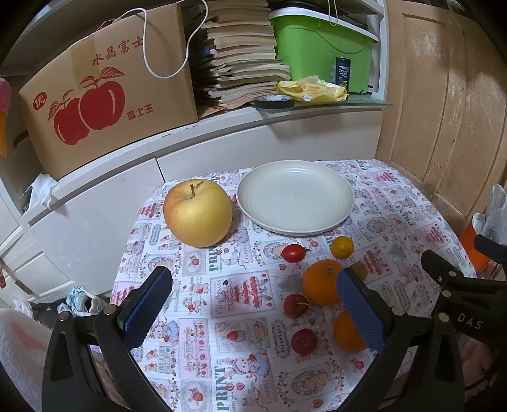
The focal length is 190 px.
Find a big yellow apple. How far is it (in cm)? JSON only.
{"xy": [198, 209], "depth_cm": 21.8}
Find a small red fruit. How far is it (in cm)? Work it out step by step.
Location: (293, 254)
Opposite edges: (288, 261), (299, 244)
Size in the image = √((299 - 288)² + (261 - 244)²) = 20 px
Actual size ≈ 2.5 cm
Distance from the camera = focal length × actual size / size in the image = 190 × 2.5 / 20 = 23.8 cm
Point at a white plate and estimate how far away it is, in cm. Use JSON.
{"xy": [293, 198], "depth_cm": 32.4}
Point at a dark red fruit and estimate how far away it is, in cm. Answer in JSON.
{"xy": [296, 305], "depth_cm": 18.2}
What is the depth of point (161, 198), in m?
0.35
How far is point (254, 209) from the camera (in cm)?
31.2
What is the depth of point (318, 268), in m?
0.19
